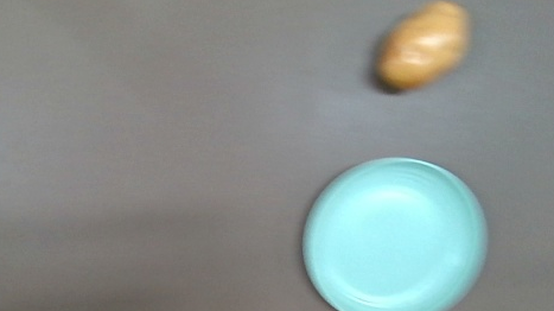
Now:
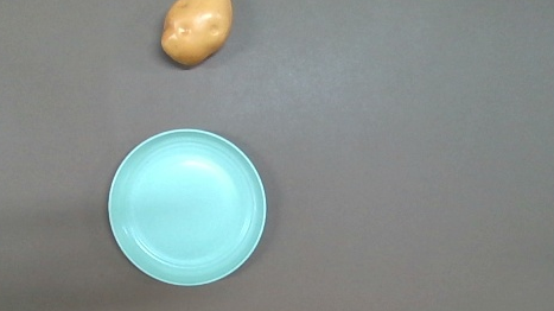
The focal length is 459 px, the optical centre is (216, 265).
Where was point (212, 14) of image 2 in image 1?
[449, 35]
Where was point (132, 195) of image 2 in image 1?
[329, 227]
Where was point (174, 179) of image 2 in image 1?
[376, 211]
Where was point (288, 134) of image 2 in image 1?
[506, 163]
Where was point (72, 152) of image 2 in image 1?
[267, 181]
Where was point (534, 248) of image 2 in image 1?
out of view
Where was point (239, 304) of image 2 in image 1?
out of view
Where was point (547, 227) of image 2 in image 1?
out of view
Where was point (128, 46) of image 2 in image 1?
[337, 71]
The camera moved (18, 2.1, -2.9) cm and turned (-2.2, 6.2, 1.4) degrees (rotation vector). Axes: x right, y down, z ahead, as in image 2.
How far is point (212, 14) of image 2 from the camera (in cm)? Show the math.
Same point in image 1: (449, 35)
Lens distortion: small
Without the rotation = (449, 35) rotated by (2.2, -6.2, -1.4) degrees = (388, 19)
Parallax in x = 388 − 212 = 176 px
Pixels from centre = 388 − 216 = 172 px
Depth = (focal length × move right − pixels from centre × move ahead) ÷ parallax = (459 × 18 − 172 × (-2.9)) ÷ 176 = (8262 − (-498.8)) ÷ 176 = 8760.8 ÷ 176 = 49.8 cm
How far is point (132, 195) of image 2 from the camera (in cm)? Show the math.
Same point in image 1: (329, 227)
Lens distortion: small
Without the rotation = (329, 227) rotated by (2.2, -6.2, -1.4) degrees = (277, 208)
Parallax in x = 277 − 132 = 145 px
Pixels from centre = 277 − 216 = 61 px
Depth = (focal length × move right − pixels from centre × move ahead) ÷ parallax = (459 × 18 − 61 × (-2.9)) ÷ 145 = (8262 − (-176.9)) ÷ 145 = 8438.9 ÷ 145 = 58.2 cm
